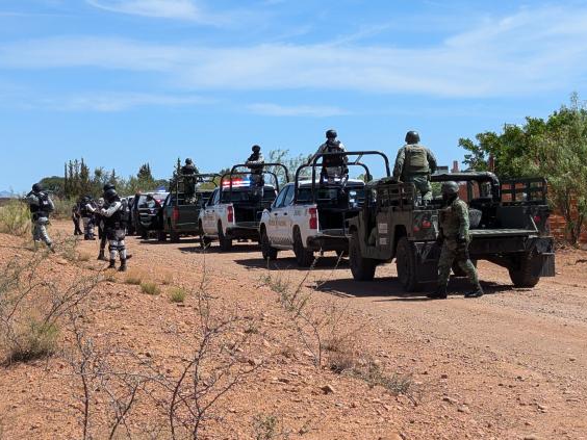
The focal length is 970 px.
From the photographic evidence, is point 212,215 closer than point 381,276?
No

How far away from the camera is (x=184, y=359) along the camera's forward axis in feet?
27.9

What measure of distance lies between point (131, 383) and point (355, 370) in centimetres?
191

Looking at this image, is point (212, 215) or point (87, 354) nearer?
point (87, 354)

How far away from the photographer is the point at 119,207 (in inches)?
700

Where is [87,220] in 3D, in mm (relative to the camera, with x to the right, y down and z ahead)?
(-7355, 0, 34666)

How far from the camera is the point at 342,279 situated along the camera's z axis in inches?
674

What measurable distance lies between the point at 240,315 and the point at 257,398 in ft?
13.2

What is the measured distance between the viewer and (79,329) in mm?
9975

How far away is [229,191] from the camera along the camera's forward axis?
84.0ft

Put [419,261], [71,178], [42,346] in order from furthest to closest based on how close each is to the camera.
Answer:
[71,178] → [419,261] → [42,346]

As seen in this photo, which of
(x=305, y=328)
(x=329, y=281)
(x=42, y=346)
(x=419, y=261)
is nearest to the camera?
(x=42, y=346)

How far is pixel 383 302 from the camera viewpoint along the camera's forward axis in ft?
44.0

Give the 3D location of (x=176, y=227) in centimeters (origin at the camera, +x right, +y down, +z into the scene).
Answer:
(-361, 22, 2993)

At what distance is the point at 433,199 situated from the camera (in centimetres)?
1496

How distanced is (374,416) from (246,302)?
20.0 feet

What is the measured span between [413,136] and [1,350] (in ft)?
25.4

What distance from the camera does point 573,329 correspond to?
10.9 m

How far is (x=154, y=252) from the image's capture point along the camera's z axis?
25.8 m

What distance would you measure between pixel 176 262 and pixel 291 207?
11.1 feet

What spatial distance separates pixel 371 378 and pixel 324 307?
4.88 meters

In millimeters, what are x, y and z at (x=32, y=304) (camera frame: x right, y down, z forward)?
(-3141, 1016, 11667)

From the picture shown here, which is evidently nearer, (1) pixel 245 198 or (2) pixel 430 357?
(2) pixel 430 357
